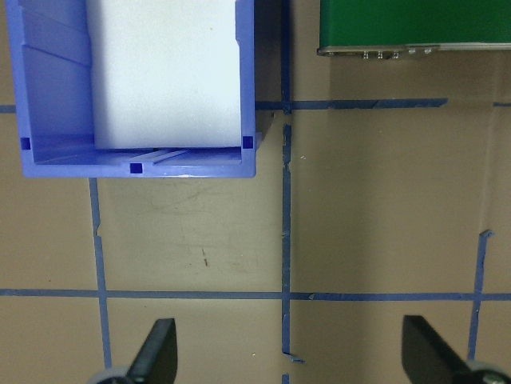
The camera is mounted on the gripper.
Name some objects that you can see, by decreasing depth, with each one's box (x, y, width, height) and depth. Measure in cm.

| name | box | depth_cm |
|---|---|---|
| green box | [318, 0, 193, 55] | 34.7 |
| blue plastic bin | [6, 0, 250, 178] | 33.8 |

